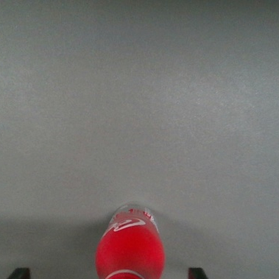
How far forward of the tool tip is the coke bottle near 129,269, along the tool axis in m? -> 0.010
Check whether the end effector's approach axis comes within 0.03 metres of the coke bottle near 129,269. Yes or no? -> yes
